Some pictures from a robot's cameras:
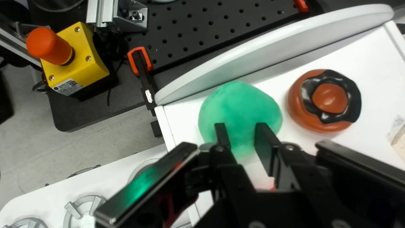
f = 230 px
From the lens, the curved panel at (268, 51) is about 20.2 centimeters away.
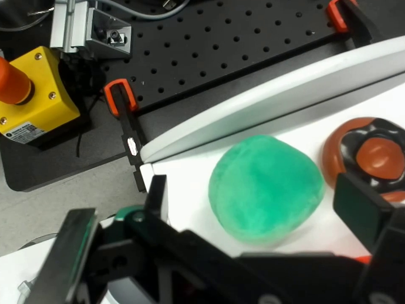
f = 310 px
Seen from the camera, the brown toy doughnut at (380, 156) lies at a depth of 19.7 centimeters.
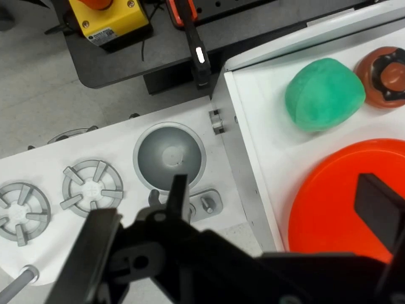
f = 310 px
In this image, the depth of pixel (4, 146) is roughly 117.2 centimeters.
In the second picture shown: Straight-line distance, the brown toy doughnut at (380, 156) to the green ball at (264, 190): 8.7 centimeters.
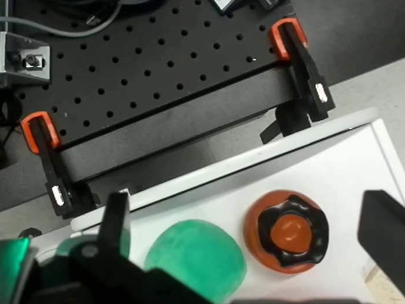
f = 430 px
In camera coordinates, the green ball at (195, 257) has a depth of 26.7 centimeters.
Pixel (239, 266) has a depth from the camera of 27.9 centimeters.
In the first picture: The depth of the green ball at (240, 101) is 17.1 centimeters.
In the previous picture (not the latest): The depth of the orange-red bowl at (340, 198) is 31.4 centimeters.
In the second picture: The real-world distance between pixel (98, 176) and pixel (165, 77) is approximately 83.5 centimeters.
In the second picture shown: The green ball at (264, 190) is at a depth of 16.5 centimeters.
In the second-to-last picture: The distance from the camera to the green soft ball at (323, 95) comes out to 25.4 centimeters.
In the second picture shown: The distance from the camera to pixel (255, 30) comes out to 36.0 centimeters.
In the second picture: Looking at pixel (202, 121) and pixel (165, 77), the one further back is pixel (165, 77).
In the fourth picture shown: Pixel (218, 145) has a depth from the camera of 113.2 centimeters.
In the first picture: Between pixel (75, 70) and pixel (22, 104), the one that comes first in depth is pixel (75, 70).
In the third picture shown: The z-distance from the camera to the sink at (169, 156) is 73.5 centimeters.
